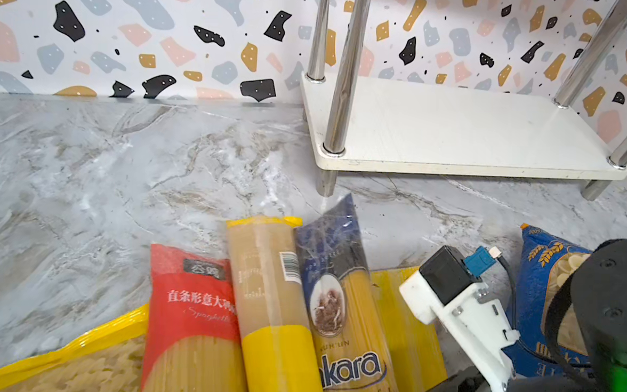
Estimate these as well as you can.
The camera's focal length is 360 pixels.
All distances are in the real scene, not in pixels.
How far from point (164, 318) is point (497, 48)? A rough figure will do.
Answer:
Around 71 centimetres
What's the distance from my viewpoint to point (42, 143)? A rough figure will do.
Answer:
Around 48 centimetres
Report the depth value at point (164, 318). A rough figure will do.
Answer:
Around 29 centimetres
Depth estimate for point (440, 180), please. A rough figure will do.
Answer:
Around 54 centimetres
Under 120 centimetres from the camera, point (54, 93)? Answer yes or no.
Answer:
Yes
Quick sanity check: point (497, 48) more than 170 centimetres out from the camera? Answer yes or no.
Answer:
No
